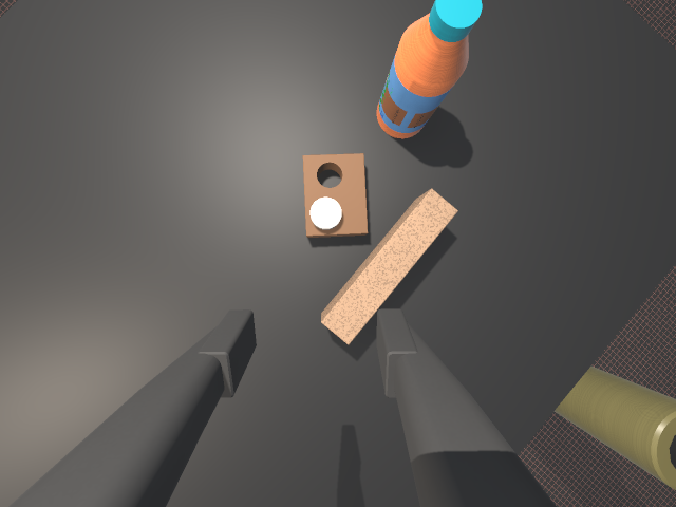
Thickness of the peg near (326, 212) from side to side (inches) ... 1.2
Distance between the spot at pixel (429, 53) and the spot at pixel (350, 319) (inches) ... 8.6
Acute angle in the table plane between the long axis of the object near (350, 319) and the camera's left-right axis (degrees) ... 50
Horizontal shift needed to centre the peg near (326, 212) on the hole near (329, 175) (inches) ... 1.6
